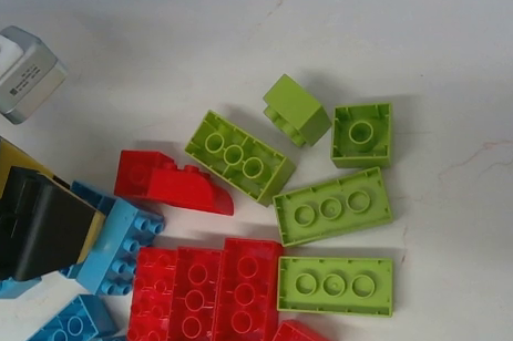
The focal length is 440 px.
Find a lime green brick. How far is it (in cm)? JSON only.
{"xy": [295, 111], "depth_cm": 24.5}
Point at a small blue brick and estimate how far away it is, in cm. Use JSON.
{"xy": [83, 321], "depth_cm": 29.4}
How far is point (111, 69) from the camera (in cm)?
34.1
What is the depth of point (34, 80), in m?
0.23
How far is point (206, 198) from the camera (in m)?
0.26
